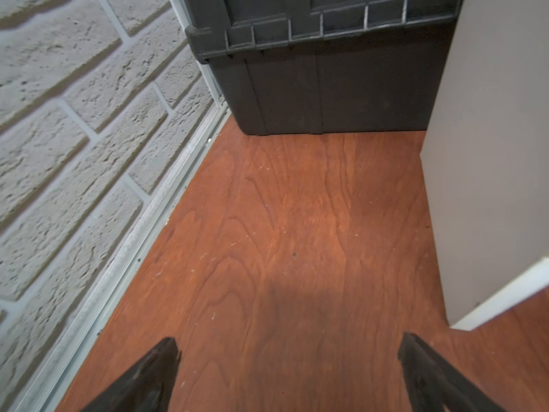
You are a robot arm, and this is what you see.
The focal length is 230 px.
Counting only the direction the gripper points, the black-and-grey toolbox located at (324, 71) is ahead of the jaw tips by 0.179 m.
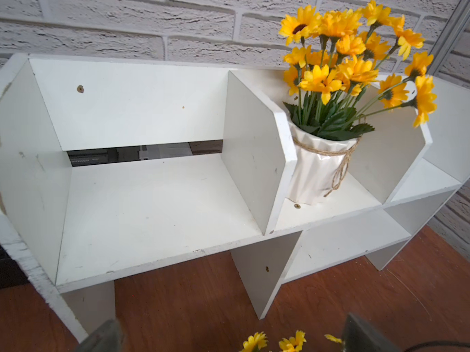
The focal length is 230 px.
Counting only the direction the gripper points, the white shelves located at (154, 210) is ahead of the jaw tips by 0.145 m.
